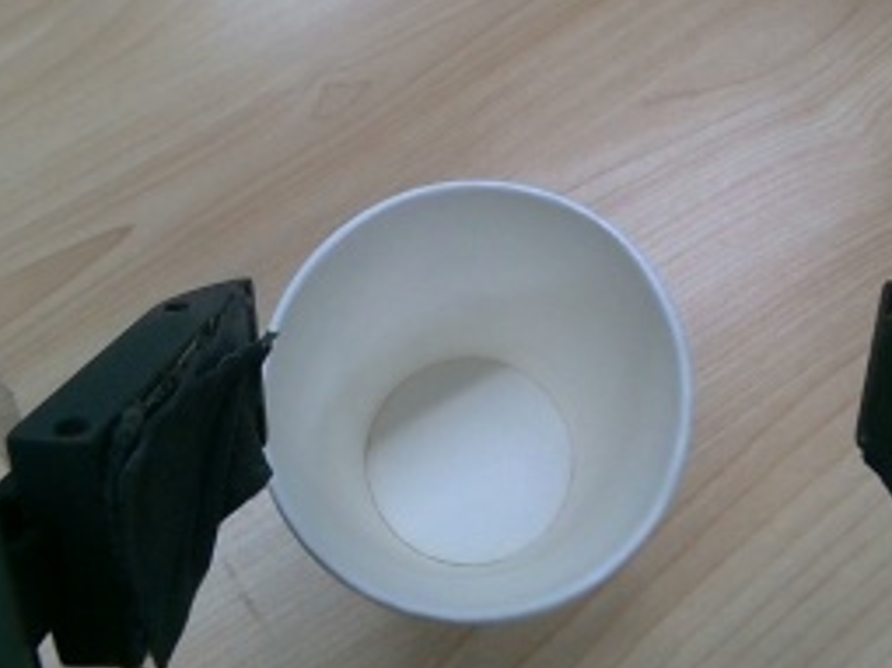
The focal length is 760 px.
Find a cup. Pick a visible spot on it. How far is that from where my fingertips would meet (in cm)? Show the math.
Where the fingertips would meet: pixel (550, 362), depth ≈ 11.4 cm
Cup: pixel (477, 368), depth ≈ 20.6 cm
Forward = object depth - fingertip depth = 20.6 - 11.4 = 9.2 cm
Right of the fingertips ≈ -1.2 cm
Down from the fingertips ≈ 0.8 cm
Distance = sqrt(forward^2 + right^2 + down^2) = sqrt(9.2^2 + (-1.2)^2 + 0.8^2) = 9.3 cm
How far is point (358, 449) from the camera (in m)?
0.190
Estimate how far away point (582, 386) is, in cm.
18.0
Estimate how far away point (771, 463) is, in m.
0.200
